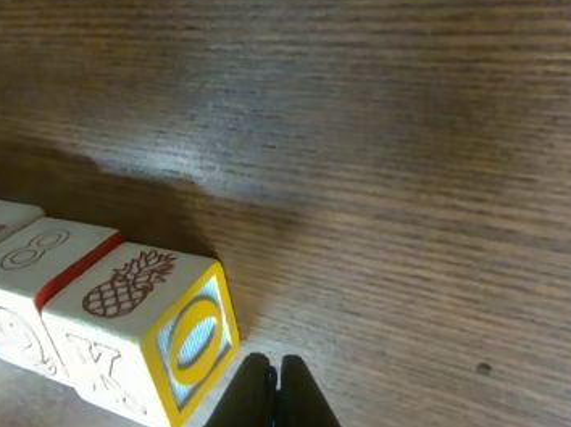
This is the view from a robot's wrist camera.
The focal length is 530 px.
Q: Tell me how wide the pineapple block @ (141, 321) is. Use mm. Reply in plain English.
A: Width-wise, the pineapple block @ (141, 321) comes in at 42 mm.
